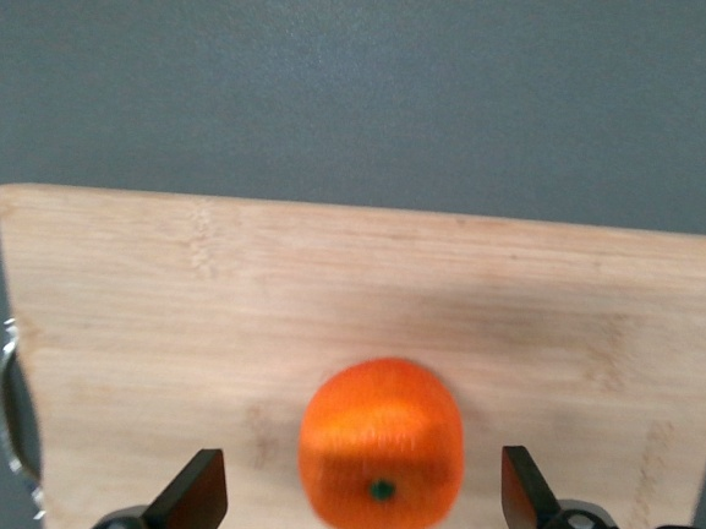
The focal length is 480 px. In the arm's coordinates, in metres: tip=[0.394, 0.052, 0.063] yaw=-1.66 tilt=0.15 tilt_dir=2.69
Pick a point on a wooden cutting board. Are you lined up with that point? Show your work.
Wooden cutting board: at (186, 321)
Going straight down, the gripper lands at: (367, 468)
Offset right in the image: about -0.086 m
Offset up in the image: about 0.041 m
Image right, in the arm's axes = (cos(yaw), sin(yaw)) = (cos(-1.66), sin(-1.66)) = (-0.089, -0.996)
Image up, in the arm's axes = (-sin(yaw), cos(yaw)) = (0.996, -0.089)
Move = offset right * image right + offset up * image up = -0.086 * (-0.089, -0.996) + 0.041 * (0.996, -0.089) = (0.048, 0.082) m
Goal = tip + move = (0.394, 0.052) + (0.048, 0.082) = (0.442, 0.134) m
Length of the move = sqrt(0.048^2 + 0.082^2) = 0.095 m
Lined up (within 0.02 m)? 0.095 >= 0.02, so no
